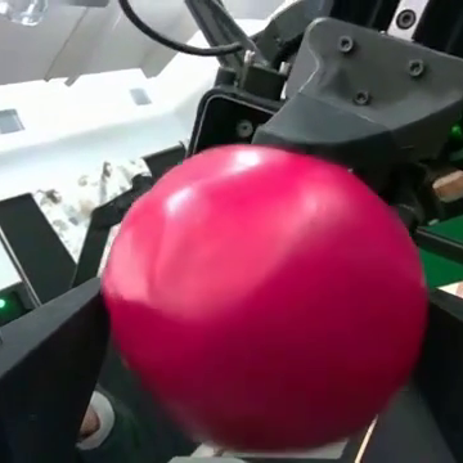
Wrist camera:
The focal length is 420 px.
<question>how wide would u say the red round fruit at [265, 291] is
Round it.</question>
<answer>~7 cm</answer>
